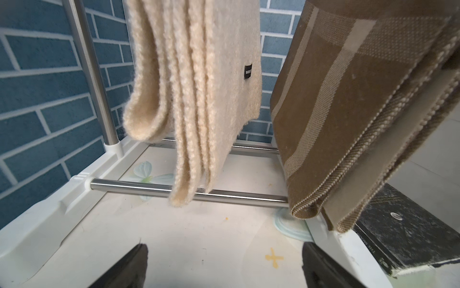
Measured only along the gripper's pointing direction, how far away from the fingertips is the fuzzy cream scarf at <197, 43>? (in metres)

0.040 m.

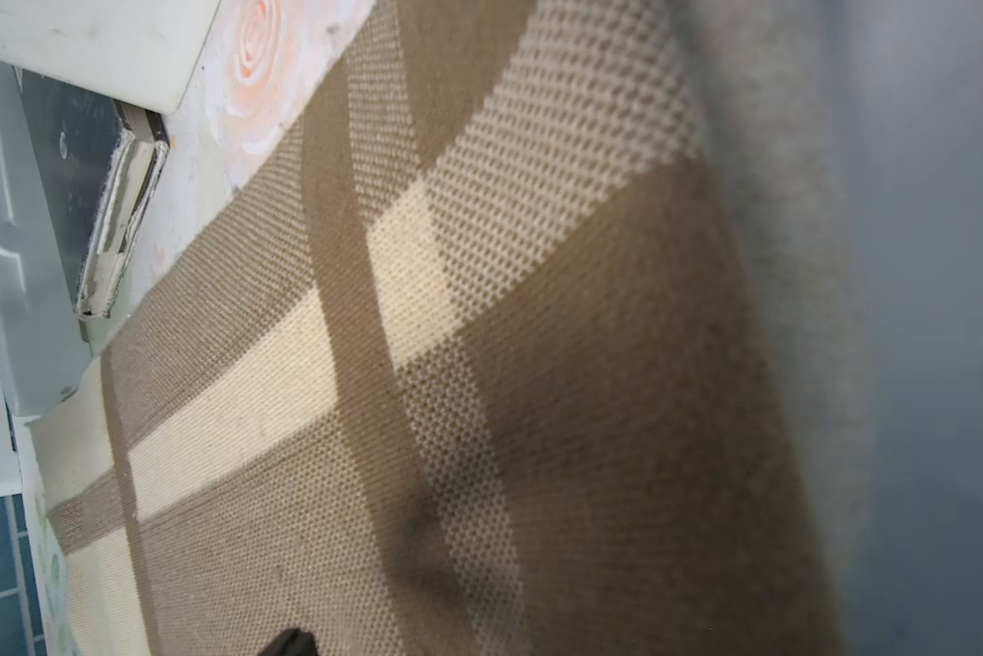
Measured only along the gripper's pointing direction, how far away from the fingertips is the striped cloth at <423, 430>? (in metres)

0.025 m.

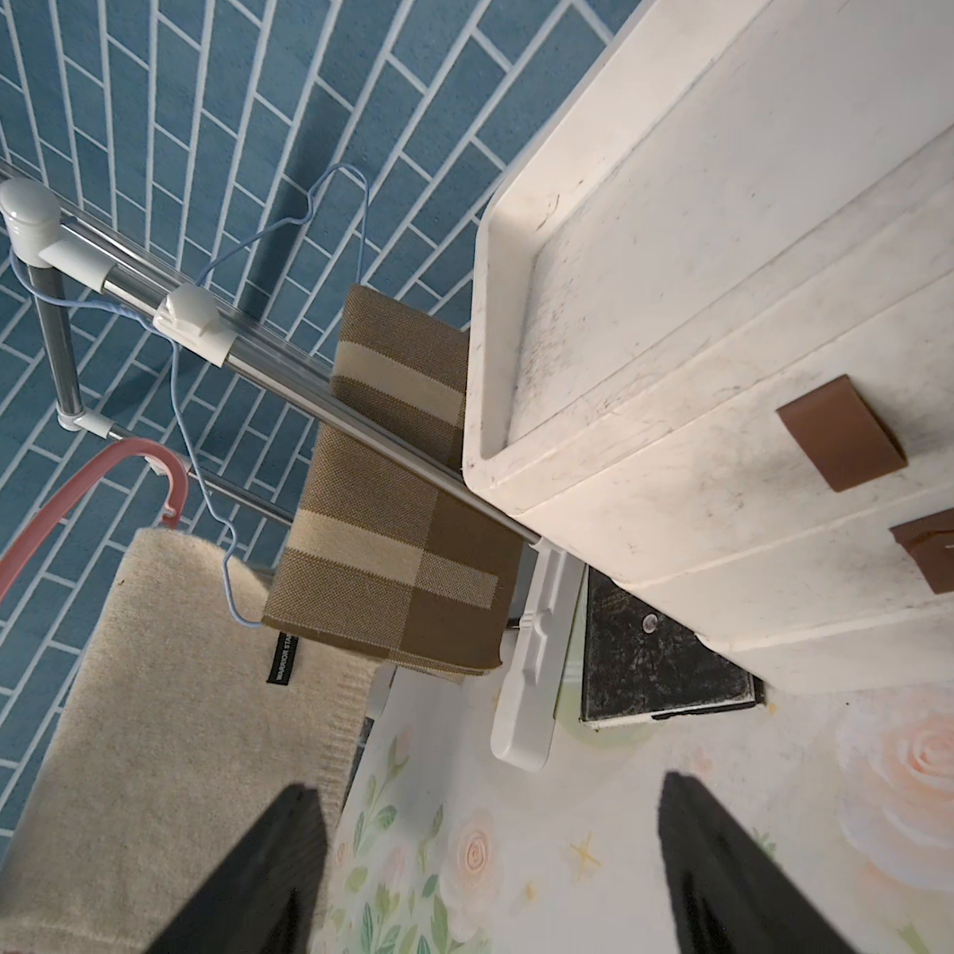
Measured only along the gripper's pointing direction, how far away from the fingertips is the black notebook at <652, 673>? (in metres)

0.246 m.

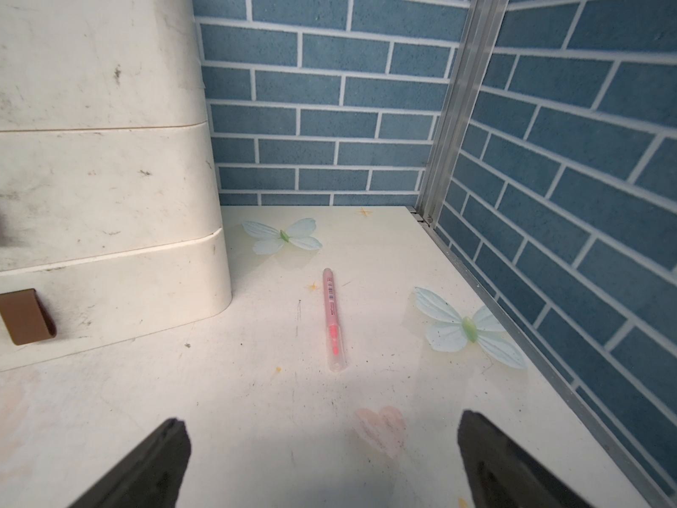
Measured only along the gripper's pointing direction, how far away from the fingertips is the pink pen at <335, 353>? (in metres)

0.123 m.

